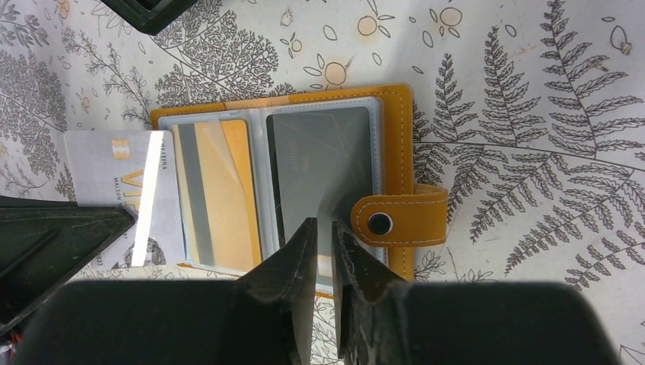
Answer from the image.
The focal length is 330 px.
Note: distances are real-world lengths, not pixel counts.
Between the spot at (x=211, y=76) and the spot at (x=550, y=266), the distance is 18.7 centimeters.
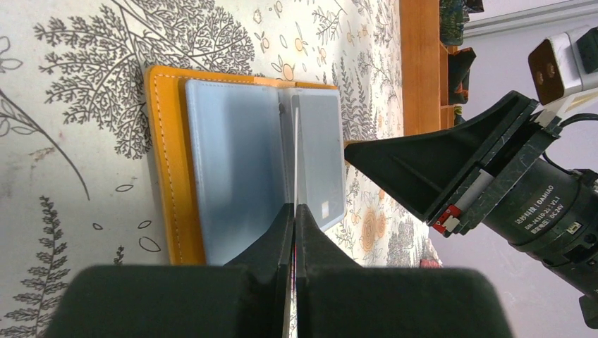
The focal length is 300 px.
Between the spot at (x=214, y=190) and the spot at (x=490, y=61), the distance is 76.6 centimeters.
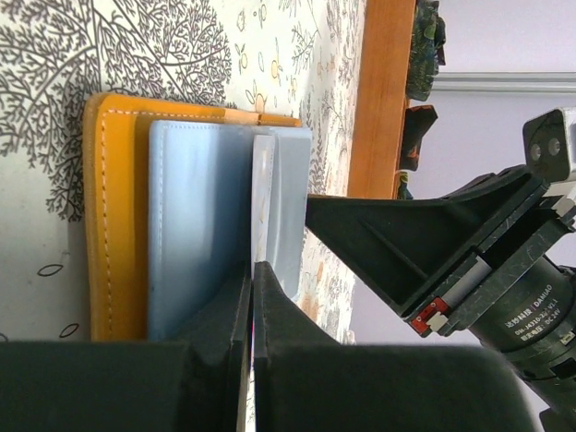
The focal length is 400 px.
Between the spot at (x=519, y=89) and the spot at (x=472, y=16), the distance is 19.5 centimeters.
